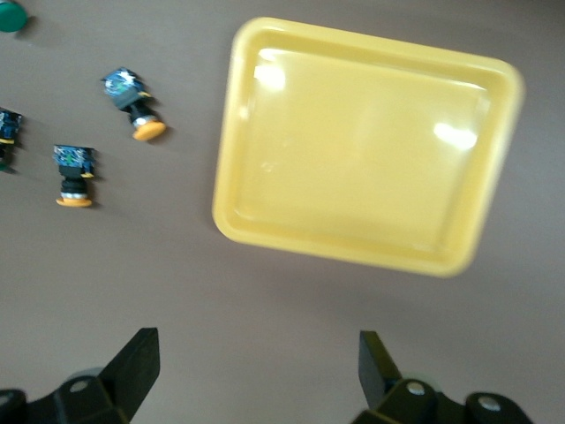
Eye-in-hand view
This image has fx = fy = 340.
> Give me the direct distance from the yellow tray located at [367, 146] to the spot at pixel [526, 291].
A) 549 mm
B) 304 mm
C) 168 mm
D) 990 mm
B
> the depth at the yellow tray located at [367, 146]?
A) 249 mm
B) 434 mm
B
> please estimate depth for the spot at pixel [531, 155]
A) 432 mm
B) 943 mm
A
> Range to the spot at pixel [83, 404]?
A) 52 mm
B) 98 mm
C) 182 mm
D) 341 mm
B
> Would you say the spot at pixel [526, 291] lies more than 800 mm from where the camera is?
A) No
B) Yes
A
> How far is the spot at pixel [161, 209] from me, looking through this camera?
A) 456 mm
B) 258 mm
A
